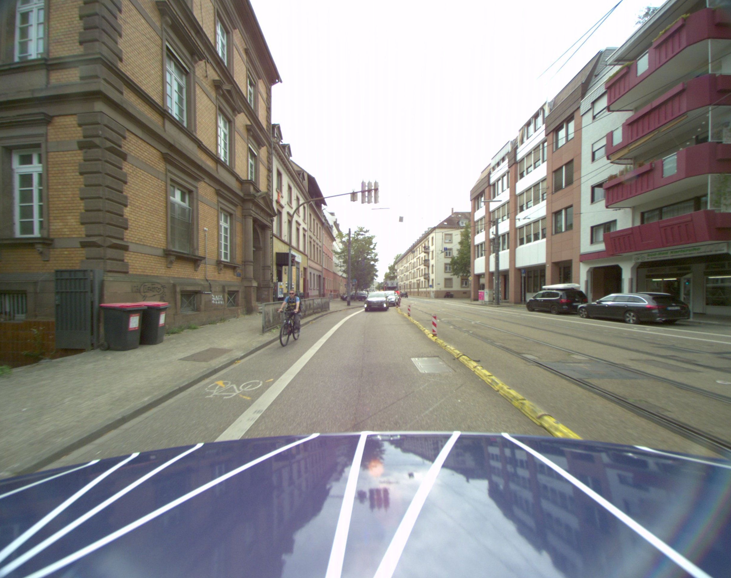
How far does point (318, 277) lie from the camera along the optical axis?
36202mm

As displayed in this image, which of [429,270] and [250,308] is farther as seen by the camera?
[429,270]

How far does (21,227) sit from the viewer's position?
713 centimetres

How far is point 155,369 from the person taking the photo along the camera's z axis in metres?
5.60

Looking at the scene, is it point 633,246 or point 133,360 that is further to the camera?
point 633,246

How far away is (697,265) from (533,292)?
15810 mm

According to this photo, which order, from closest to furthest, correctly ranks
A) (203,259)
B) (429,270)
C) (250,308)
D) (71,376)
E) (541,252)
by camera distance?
1. (71,376)
2. (203,259)
3. (250,308)
4. (541,252)
5. (429,270)

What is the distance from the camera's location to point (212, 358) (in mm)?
6654

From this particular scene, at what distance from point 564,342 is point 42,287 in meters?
14.1

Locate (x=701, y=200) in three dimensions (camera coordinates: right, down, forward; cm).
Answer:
(1565, -410, 1286)

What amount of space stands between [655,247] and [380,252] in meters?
37.3

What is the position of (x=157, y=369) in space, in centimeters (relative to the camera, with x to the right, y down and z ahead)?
(-430, 167, 563)

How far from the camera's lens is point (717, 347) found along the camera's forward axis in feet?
25.0

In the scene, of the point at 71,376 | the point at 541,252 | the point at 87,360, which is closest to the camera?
the point at 71,376

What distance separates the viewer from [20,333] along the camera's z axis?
638 centimetres

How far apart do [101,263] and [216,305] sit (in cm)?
478

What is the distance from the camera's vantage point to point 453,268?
53296 millimetres

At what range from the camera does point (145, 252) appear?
7836 millimetres

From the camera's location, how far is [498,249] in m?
28.6

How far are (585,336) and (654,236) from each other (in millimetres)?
8257

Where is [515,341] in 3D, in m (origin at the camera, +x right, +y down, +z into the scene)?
(4.83, 1.68, 8.77)

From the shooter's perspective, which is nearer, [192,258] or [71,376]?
[71,376]

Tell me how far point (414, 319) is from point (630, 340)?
916cm
